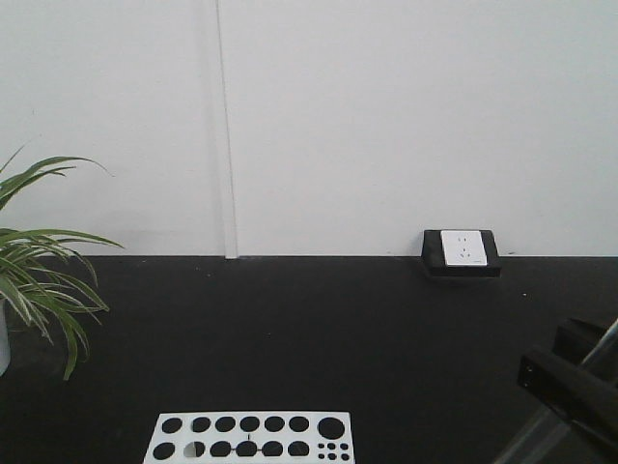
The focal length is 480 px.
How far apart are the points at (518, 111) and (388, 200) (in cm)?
30.7
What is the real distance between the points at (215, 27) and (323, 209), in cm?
41.3
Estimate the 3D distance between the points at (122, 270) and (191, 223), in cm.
18.8
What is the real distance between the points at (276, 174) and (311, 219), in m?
0.125
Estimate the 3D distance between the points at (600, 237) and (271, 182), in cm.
73.0
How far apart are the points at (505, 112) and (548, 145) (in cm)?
11.9
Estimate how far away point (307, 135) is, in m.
0.971
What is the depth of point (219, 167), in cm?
98.8
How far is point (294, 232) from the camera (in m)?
1.062
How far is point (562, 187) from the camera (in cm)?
100.8
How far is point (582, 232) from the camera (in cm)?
104.6
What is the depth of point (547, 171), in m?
0.997
